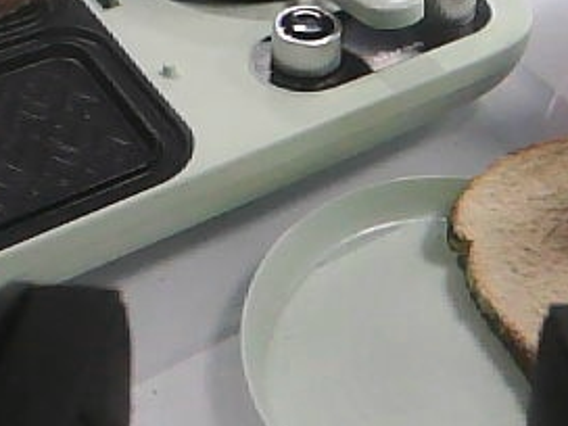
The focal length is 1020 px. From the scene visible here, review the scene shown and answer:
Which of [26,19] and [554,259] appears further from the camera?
[26,19]

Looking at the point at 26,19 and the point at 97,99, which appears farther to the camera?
the point at 26,19

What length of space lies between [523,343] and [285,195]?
0.14 metres

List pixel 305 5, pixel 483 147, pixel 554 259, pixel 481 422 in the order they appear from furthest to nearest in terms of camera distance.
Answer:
pixel 483 147 → pixel 305 5 → pixel 554 259 → pixel 481 422

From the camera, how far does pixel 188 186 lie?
43.6cm

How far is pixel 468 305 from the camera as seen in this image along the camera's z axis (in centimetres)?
46.3

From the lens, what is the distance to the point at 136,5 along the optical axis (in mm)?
518

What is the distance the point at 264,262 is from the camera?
0.45 m

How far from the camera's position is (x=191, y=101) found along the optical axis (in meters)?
0.47

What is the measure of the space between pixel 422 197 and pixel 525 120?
10.1 cm

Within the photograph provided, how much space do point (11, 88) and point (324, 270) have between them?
0.17 m

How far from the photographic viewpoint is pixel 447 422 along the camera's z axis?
0.42m

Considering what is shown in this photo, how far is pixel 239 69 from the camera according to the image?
0.48 m

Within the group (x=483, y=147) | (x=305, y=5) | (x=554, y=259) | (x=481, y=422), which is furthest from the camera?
(x=483, y=147)

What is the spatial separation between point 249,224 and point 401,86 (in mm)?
99

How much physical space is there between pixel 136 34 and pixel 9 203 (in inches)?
4.70

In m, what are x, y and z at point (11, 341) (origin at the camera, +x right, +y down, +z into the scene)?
(-0.027, 0.013, 0.106)

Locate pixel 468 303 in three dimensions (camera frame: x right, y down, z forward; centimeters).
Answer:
(8.4, 4.1, 46.4)

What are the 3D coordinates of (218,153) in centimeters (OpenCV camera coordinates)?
(-2.8, -2.6, 44.3)

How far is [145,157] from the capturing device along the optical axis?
0.44 m

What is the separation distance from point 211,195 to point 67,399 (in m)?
0.35

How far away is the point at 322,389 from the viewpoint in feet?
1.40

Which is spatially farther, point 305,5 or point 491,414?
point 305,5
